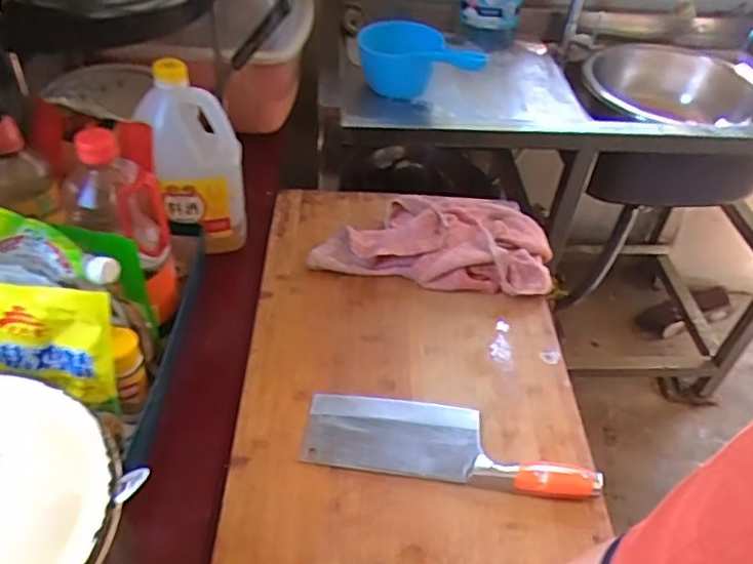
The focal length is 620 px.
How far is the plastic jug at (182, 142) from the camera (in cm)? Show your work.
Opposite edges: (160, 58), (228, 252)
True span ≈ 25.7 cm
Apparent span = √((228 - 160)² + (252 - 58)²) = 206 px
Depth = focal length × true span / apparent span = 620 × 25.7 / 206 = 77.3 cm
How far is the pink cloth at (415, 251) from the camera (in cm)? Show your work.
Opposite edges: (308, 254), (548, 269)
True span ≈ 33.1 cm
Apparent span = √((548 - 308)² + (269 - 254)²) = 240 px
Depth = focal length × true span / apparent span = 620 × 33.1 / 240 = 85.5 cm
